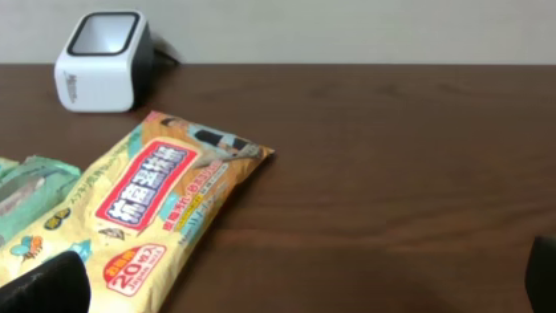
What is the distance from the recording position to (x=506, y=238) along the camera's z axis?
0.321 meters

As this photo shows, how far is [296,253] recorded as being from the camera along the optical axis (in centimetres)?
32.0

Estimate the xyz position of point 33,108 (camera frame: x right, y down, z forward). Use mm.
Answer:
(-291, -59, 523)

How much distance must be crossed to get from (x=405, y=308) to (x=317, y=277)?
6.0 cm

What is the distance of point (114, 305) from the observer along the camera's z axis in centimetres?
25.8

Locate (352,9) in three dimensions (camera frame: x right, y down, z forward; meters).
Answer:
(0.098, -0.192, 0.549)

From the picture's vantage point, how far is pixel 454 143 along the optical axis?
1.391ft

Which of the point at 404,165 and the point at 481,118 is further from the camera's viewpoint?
the point at 481,118

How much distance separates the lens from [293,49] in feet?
1.927

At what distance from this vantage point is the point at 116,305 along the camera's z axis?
0.846ft

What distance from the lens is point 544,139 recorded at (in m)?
0.424

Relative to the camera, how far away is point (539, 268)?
89 millimetres

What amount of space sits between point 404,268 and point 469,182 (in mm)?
121

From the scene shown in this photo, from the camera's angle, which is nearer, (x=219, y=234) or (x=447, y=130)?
(x=219, y=234)

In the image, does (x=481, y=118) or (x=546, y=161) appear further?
(x=481, y=118)

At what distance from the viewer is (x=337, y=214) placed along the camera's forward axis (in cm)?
35.1

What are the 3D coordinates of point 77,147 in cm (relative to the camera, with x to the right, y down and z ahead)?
(-20.4, -0.9, 44.8)

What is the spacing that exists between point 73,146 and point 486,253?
0.395 m

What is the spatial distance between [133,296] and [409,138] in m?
0.298

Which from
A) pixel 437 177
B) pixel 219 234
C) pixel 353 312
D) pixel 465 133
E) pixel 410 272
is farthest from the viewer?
pixel 465 133

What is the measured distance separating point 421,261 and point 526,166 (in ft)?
0.548

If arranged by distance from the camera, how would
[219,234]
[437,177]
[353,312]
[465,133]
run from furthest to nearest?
[465,133], [437,177], [219,234], [353,312]

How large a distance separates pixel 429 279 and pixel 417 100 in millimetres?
264
